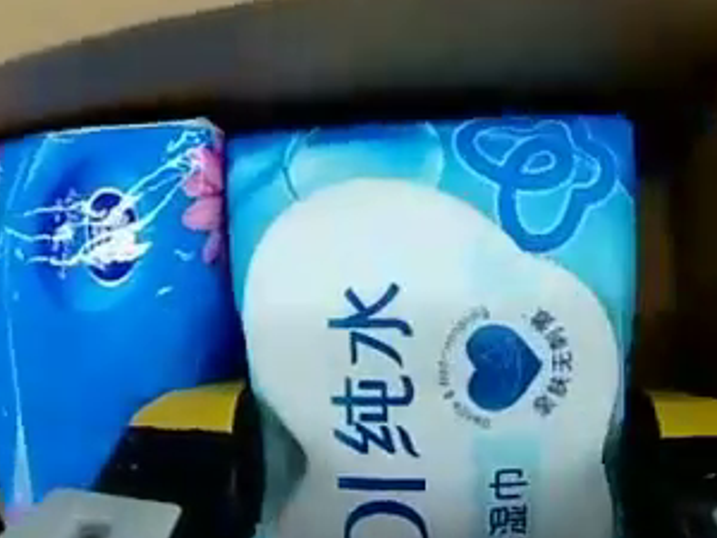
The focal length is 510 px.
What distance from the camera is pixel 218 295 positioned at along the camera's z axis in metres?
0.117

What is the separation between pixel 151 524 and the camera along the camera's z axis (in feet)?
0.216

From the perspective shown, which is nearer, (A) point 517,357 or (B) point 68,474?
(A) point 517,357

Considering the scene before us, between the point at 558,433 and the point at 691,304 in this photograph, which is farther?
the point at 691,304

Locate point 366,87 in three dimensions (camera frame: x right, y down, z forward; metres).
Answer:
(0.002, -0.041, 0.109)

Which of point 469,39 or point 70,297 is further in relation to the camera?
point 70,297

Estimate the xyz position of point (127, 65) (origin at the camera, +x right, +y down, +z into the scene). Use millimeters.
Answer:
(-54, -43, 100)

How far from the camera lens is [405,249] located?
10.2 centimetres

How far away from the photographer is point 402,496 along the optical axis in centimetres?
10.0

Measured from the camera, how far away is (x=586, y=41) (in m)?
0.088

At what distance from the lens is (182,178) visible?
0.113 meters

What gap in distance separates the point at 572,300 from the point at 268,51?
0.265ft

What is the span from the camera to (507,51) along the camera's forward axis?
0.094m

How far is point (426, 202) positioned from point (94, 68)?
0.272 feet

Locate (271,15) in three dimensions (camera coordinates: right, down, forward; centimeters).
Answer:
(-1.8, -4.7, 8.6)

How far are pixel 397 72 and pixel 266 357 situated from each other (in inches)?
2.69

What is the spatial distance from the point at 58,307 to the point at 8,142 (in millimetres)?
56

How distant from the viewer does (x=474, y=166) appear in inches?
3.94

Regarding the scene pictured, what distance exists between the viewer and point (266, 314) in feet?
0.359

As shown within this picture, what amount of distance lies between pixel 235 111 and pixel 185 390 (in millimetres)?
68

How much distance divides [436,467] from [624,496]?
41mm
